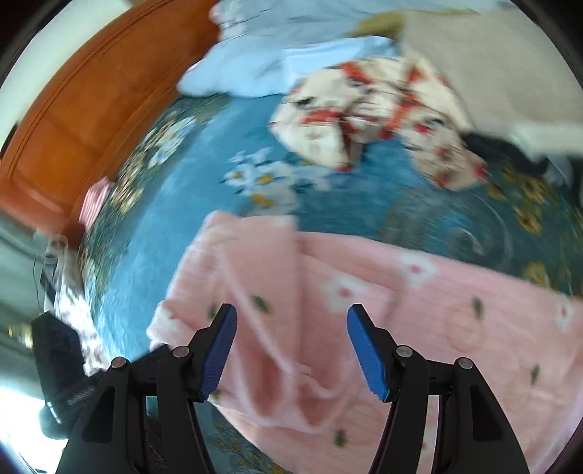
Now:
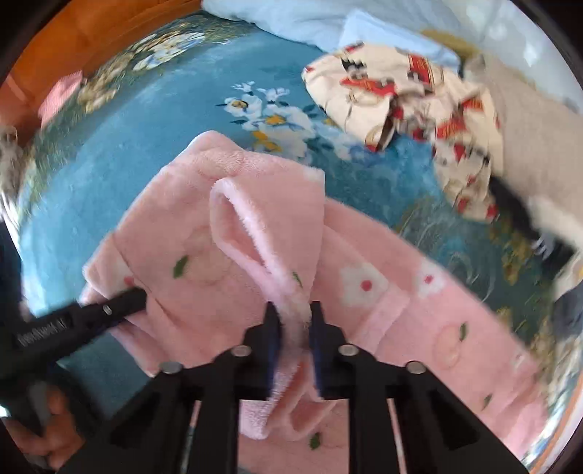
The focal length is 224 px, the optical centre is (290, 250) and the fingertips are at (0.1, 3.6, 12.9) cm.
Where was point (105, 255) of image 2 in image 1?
[162, 317]
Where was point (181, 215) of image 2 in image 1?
[206, 276]
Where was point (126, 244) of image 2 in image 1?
[175, 306]
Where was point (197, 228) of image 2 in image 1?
[219, 282]
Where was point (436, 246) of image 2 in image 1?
[429, 232]
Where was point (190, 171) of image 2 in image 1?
[205, 245]
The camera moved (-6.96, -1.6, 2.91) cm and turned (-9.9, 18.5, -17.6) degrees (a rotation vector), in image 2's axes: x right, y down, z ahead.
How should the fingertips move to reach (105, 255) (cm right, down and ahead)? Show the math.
Same point in image 1: (162, 317)
Lens distortion: too large to triangulate
Estimated depth ≈ 12.9 cm
Right of the camera ≈ -14.2 cm
Down from the camera ≈ 0.4 cm
From the fingertips = (right, down, depth) - fingertips = (-14.2, 0.4, 12.9) - (0.1, 3.6, 12.9) = (-14.3, -3.2, 0.0) cm
Would closing now pinch that exact spot? no
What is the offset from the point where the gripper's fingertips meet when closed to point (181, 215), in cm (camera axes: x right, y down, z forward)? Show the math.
Same point in image 1: (206, 276)
Lens distortion: small
With the camera's turn undone = (206, 276) rotated by (9.9, -18.5, 17.6) degrees = (110, 194)
Parallax in x = 110 - 181 = -71 px
Pixels from centre = 110 - 290 = -180 px
Depth = (focal length × move right - pixels from centre × move ahead) / parallax = (224 × (-6.96) - (-180) × 2.91) / (-71) = (-1559.04 - (-523.8)) / (-71) = -1035.24 / (-71) = 14.6 cm
Right of the camera ≈ -7.8 cm
Down from the camera ≈ -2.5 cm
From the fingertips = (right, down, depth) - fingertips = (-7.8, -2.5, 14.6) - (0.1, 3.6, 12.9) = (-7.9, -6.1, 1.7) cm
Would closing now pinch that exact spot? no
